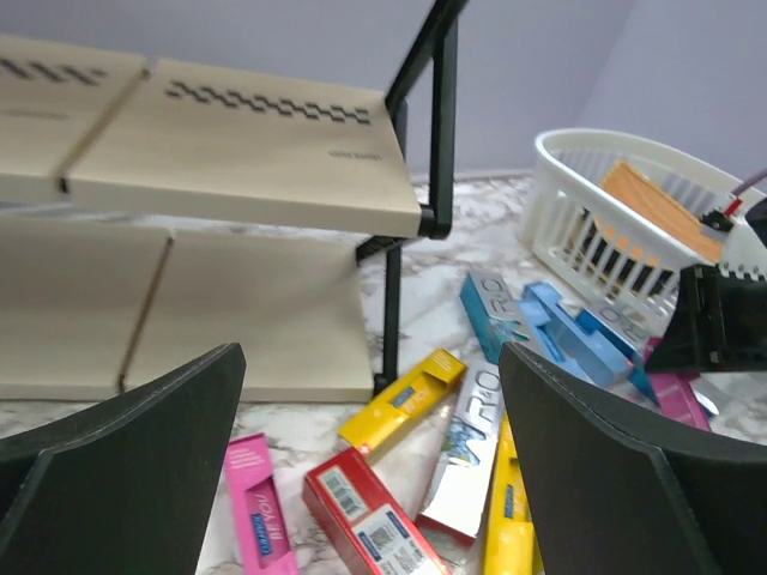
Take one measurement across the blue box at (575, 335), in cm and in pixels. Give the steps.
Actual size ≈ 16.6 cm
Edges: (525, 286), (621, 380)
Size in pixels = √((621 - 525)² + (380 - 286)²) = 134 px
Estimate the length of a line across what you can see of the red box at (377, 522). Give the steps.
Actual size ≈ 5.9 cm
Edges: (338, 553), (399, 506)
Size in pixels = √((399 - 338)² + (553 - 506)²) = 77 px
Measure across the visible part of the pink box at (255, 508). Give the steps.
Actual size ≈ 3.6 cm
Edges: (234, 513), (278, 504)
Size in pixels = √((278 - 234)² + (513 - 504)²) = 45 px
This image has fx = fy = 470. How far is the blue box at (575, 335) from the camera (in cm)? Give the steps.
Depth = focal length × actual size / size in pixels = 470 × 16.6 / 134 = 58.2 cm
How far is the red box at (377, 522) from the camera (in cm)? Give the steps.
Depth = focal length × actual size / size in pixels = 470 × 5.9 / 77 = 36.0 cm
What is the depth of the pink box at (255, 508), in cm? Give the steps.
Depth = focal length × actual size / size in pixels = 470 × 3.6 / 45 = 37.6 cm
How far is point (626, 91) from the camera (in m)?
0.91
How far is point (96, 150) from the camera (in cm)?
31.5
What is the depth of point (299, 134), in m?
0.40
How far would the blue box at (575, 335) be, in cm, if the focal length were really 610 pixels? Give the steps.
Depth = focal length × actual size / size in pixels = 610 × 16.6 / 134 = 75.6 cm
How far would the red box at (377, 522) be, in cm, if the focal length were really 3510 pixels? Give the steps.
Depth = focal length × actual size / size in pixels = 3510 × 5.9 / 77 = 268.9 cm
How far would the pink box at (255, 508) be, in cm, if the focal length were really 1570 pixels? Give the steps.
Depth = focal length × actual size / size in pixels = 1570 × 3.6 / 45 = 125.6 cm
